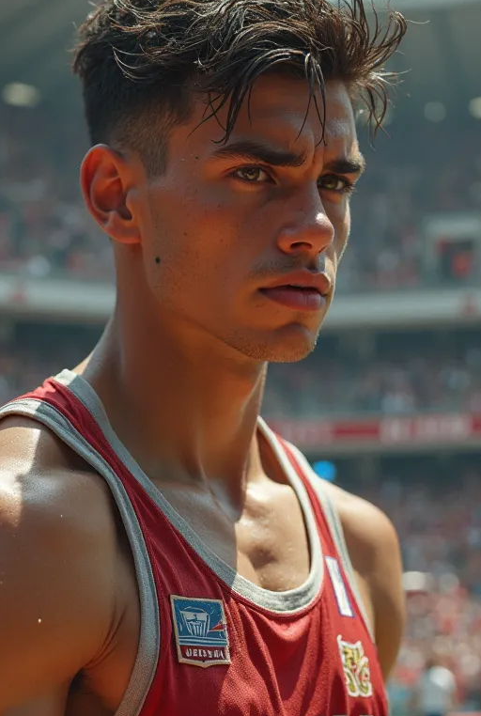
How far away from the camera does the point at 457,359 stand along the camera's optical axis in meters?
32.4

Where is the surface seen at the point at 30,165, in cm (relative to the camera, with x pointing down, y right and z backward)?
(-518, -567, -3302)

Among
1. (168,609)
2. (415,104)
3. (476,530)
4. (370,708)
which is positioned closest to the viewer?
(168,609)

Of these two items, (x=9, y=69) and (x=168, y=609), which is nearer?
(x=168, y=609)

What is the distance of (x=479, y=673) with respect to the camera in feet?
69.1

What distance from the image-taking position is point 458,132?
117 feet

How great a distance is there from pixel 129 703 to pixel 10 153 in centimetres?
3236

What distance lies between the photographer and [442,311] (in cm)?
3140

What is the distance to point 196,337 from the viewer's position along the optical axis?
2240 mm

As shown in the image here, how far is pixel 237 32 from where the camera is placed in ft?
6.70

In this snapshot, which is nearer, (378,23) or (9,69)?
(378,23)

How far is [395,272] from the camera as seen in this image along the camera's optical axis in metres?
32.8

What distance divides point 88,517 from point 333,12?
1.01m

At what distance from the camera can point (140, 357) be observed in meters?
2.29

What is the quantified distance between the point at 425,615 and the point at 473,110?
59.8 feet

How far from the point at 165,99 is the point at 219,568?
816 millimetres

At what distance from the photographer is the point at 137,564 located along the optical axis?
1.89m

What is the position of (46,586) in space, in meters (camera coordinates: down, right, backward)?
(0.32, -0.27, -1.70)

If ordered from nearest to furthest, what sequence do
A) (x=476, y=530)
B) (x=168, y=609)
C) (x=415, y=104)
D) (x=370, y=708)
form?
1. (x=168, y=609)
2. (x=370, y=708)
3. (x=476, y=530)
4. (x=415, y=104)

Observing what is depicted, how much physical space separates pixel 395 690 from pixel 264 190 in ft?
62.9

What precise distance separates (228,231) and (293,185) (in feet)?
0.46

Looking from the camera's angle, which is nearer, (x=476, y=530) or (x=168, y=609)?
(x=168, y=609)

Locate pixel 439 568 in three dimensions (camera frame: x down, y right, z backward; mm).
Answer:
(4535, 4291, -26505)
